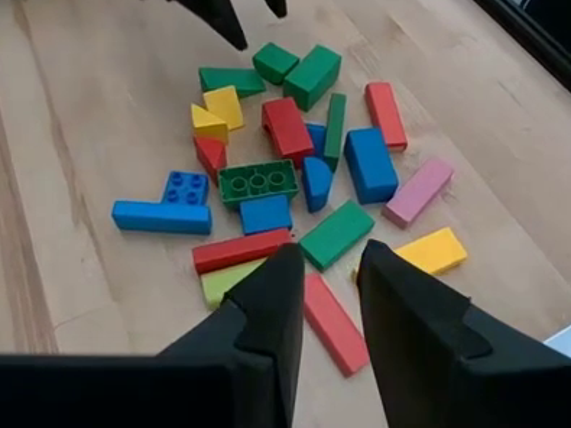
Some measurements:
**Question:** Which direction, right or left, should a viewer glance to move from the yellow bar @ column 430, row 252 over to the studded green brick @ column 258, row 182 in this picture?
A. right
B. left
**Answer:** B.

**Question:** Suppose the yellow bar @ column 430, row 252 and the studded green brick @ column 258, row 182 swapped spots. In the image, which side of the yellow bar @ column 430, row 252 would the studded green brick @ column 258, row 182 then be on: left or right?
A. right
B. left
**Answer:** A.

